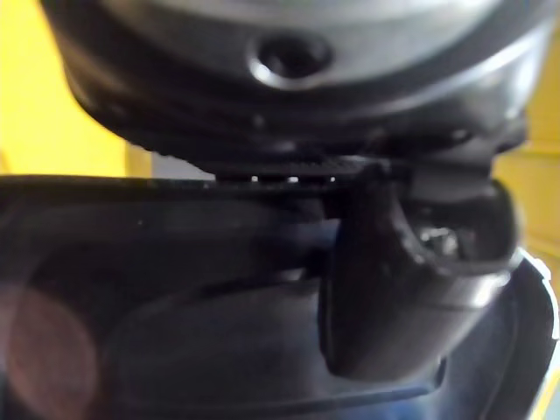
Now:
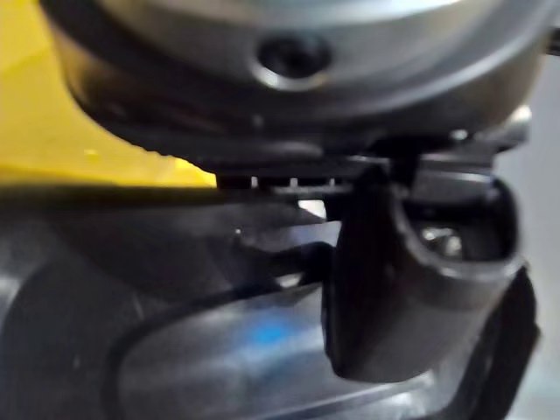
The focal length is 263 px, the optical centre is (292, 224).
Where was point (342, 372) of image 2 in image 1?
on the gripper
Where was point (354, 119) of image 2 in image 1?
on the gripper
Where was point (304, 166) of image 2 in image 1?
on the gripper
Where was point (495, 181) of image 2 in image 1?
on the gripper
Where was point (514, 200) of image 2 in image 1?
on the gripper
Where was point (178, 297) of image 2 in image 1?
moved
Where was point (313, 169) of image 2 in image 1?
on the gripper
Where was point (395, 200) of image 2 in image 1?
on the gripper
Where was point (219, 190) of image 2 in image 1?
on the gripper
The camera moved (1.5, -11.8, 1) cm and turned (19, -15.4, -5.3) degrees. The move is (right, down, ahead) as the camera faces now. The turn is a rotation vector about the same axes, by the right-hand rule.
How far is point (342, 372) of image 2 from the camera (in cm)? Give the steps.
Same point in image 1: it moves with the camera, so can't triangulate
Estimated depth ≈ 7.9 cm
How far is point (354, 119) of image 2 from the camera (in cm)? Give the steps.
Same point in image 1: it moves with the camera, so can't triangulate
Estimated depth ≈ 4.9 cm
